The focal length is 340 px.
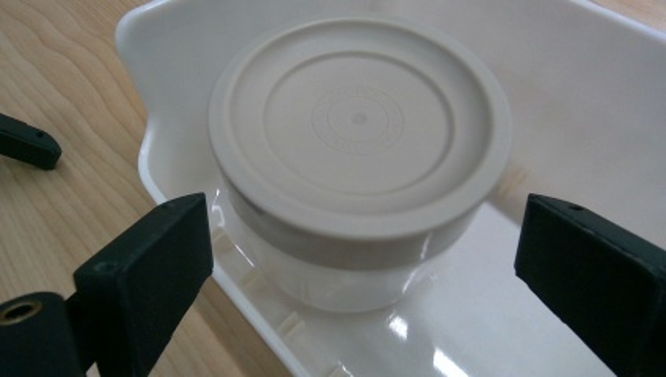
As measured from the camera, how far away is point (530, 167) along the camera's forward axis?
0.526ft

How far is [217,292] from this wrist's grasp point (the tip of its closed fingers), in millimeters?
83

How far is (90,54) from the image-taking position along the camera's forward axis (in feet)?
0.778

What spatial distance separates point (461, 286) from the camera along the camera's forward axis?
0.154 metres

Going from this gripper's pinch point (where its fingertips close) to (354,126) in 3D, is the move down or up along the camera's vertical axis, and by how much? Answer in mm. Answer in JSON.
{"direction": "up", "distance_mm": 23}

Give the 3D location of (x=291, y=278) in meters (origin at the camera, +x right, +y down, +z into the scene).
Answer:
(-0.018, 0.039, 0.147)

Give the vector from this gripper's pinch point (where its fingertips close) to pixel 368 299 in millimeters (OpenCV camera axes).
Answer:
(7, 42, 36)

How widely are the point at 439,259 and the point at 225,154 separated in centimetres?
11.8

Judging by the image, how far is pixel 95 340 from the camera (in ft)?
0.190

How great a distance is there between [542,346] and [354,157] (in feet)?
0.406

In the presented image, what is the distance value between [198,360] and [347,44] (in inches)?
5.25

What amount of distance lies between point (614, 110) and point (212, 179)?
0.174m

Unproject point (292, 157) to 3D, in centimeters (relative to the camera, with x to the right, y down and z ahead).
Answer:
(-1.0, -0.8, 8.6)

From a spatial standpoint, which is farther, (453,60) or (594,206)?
(594,206)

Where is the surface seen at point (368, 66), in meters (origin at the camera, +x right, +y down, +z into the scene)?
(0.011, -0.037, 0.104)

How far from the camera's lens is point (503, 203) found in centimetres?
17.4

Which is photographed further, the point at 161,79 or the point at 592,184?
the point at 592,184

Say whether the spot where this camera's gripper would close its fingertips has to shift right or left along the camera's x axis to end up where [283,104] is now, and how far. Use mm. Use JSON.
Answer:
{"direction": "left", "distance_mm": 22}

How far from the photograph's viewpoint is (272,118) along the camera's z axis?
0.092 m

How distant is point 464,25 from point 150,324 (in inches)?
6.25

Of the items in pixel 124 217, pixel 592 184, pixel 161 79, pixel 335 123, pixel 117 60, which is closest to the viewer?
pixel 335 123

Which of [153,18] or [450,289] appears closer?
[153,18]

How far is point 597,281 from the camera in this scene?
6.8cm

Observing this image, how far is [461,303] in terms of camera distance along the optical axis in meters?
0.150

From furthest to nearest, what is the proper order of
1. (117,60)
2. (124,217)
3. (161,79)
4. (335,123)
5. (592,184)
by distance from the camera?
(117,60)
(124,217)
(592,184)
(161,79)
(335,123)

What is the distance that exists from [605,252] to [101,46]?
0.990 ft

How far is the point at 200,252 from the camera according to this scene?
0.273ft
